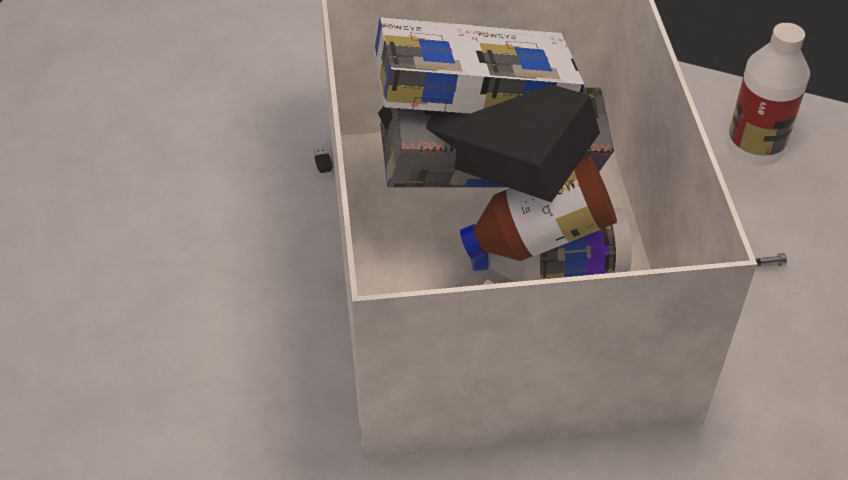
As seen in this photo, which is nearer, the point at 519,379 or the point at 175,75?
the point at 519,379

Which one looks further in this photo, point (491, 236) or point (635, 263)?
point (635, 263)

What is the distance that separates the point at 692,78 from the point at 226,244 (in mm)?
557

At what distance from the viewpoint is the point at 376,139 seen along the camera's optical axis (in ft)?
4.192

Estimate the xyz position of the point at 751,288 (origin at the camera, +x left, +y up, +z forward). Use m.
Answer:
(-0.315, -0.047, 1.150)

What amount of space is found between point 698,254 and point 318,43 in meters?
0.570

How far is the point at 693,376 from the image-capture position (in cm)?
98.9

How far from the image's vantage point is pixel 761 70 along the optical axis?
1.182m

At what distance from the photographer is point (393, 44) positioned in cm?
104.1

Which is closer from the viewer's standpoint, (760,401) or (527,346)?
(527,346)

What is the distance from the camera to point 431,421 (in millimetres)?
993

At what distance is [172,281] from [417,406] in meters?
0.313

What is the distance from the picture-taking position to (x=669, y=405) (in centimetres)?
101.9

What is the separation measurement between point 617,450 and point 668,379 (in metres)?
0.087

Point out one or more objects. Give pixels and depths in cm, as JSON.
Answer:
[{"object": "box", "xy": [467, 64], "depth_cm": 103.5}, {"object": "plug", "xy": [322, 160], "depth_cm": 125.1}]

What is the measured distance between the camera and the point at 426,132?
3.440 feet

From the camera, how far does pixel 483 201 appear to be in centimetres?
121.9

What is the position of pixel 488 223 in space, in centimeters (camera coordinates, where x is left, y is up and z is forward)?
(-5.7, 1.5, 105.6)
